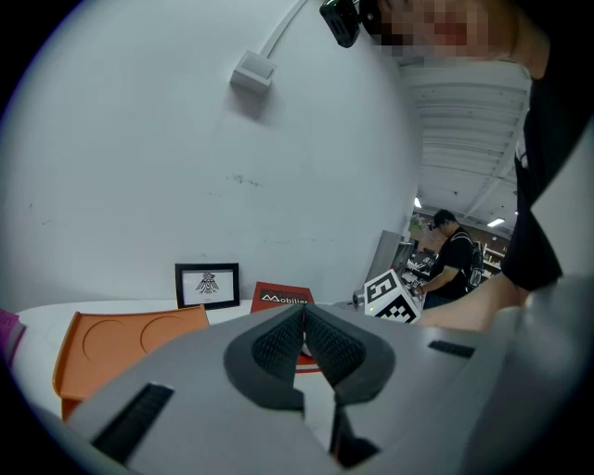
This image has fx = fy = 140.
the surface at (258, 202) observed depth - 0.344 metres
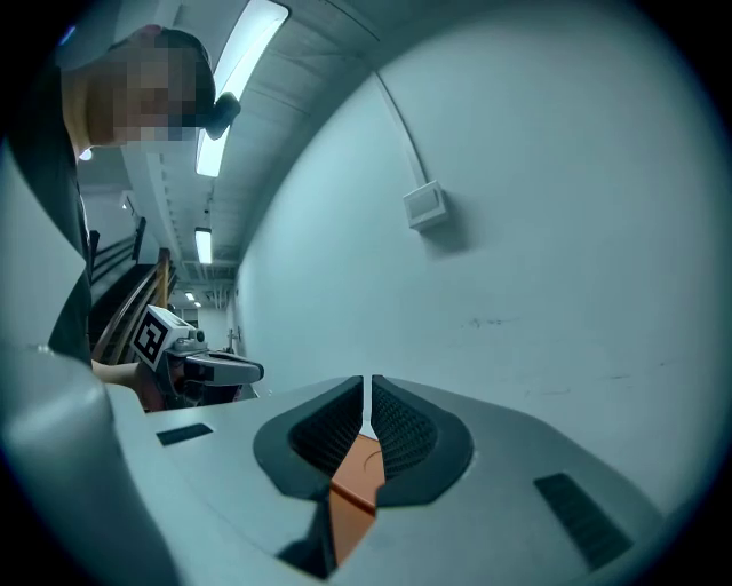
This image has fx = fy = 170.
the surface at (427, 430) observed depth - 0.055 metres
